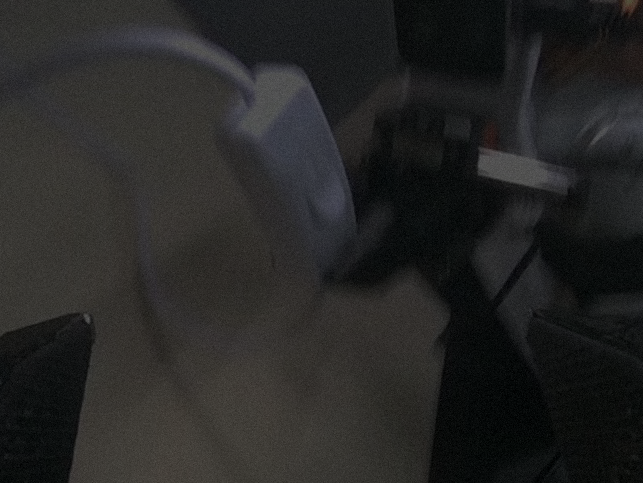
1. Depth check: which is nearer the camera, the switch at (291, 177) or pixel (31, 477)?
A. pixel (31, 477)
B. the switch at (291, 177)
A
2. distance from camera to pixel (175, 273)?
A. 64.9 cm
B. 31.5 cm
B
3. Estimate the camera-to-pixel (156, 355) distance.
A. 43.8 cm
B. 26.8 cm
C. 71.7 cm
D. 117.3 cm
B
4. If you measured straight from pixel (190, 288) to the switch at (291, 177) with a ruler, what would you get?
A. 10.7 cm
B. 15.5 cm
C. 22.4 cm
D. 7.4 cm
B
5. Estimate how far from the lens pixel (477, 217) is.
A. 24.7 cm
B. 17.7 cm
A
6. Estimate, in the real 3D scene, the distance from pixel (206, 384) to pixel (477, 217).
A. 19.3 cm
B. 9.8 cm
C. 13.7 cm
C
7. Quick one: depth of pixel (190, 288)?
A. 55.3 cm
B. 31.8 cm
B
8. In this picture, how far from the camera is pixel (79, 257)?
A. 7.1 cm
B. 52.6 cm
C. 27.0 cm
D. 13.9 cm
C
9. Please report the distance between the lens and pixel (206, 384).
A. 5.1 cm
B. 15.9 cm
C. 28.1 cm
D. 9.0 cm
C
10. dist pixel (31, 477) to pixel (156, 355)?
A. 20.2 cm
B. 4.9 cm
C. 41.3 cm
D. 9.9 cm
A
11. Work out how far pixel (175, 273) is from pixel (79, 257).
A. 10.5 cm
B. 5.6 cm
B
